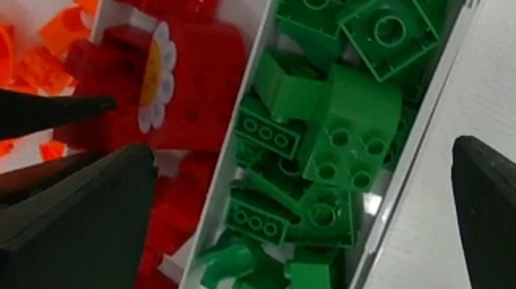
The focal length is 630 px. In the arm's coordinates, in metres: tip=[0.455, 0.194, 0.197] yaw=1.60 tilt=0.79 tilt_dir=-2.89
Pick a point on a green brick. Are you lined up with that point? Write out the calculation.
Green brick: pixel (388, 29)
Where the gripper would land, going straight down: (374, 88)
Error right in the image ≈ 0.006 m
Error up in the image ≈ 0.025 m
Image right, in the arm's axes = (cos(yaw), sin(yaw)) = (cos(1.60), sin(1.60)) = (-0.029, 1.000)
Image up, in the arm's axes = (-sin(yaw), cos(yaw)) = (-1.000, -0.029)
Move = error right × image right + error up × image up = 0.006 × (-0.029, 1.000) + 0.025 × (-1.000, -0.029) = (-0.025, 0.005) m
Goal = tip + move = (0.455, 0.194) + (-0.025, 0.005) = (0.430, 0.199) m
Distance to move = √((-0.025)² + 0.005²) = 0.025 m
Lined up (within 0.02 m)? 0.025 ≥ 0.02, so no
